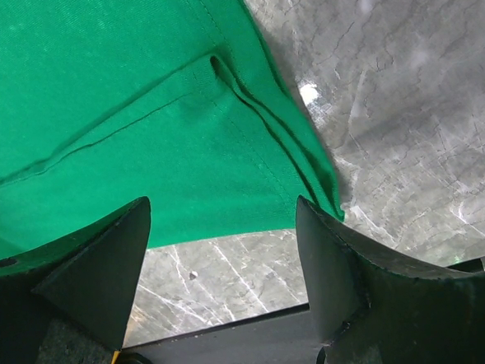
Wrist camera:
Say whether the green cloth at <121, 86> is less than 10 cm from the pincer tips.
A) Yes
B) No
A
